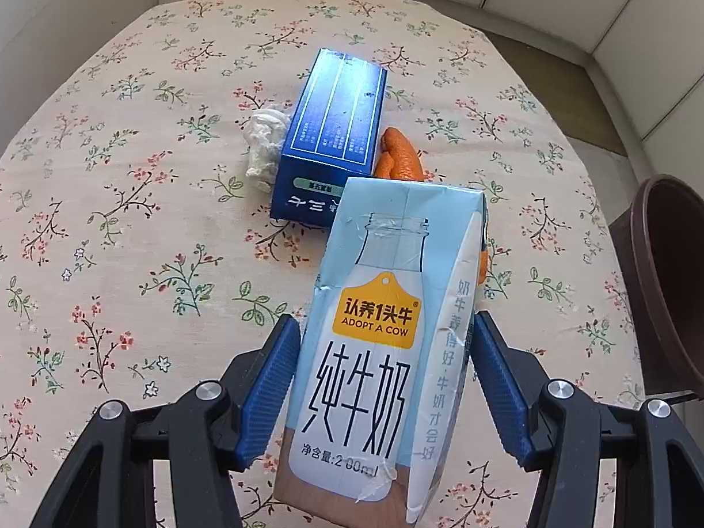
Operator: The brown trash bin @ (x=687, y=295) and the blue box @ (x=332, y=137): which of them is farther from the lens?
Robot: the brown trash bin
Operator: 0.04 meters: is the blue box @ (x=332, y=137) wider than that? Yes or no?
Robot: yes
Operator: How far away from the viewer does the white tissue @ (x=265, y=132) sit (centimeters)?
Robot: about 21.7 centimeters
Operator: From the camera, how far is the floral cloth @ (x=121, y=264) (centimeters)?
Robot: about 18.6 centimeters
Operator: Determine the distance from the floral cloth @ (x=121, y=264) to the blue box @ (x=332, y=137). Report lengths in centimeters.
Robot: about 16.5 centimeters
